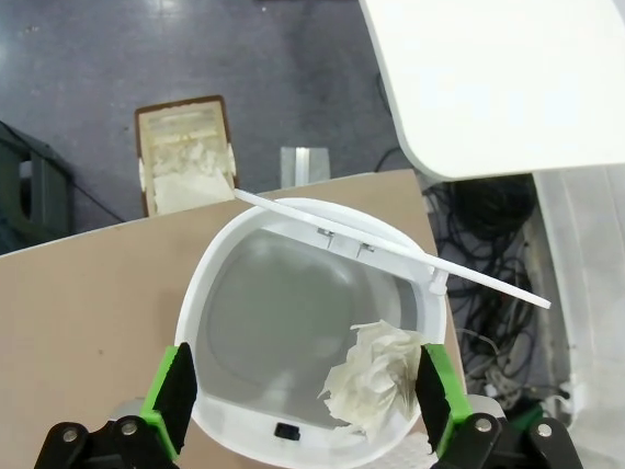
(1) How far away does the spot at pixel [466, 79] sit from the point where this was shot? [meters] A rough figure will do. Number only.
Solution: 0.40
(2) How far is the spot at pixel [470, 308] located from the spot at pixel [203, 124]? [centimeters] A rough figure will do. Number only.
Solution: 106
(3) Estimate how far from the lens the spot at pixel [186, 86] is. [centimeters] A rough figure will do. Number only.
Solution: 122
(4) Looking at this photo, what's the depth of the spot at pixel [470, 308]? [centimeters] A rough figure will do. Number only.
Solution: 130
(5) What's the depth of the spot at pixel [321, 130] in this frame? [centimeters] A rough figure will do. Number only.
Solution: 129
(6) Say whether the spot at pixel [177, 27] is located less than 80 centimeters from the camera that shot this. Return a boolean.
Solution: false
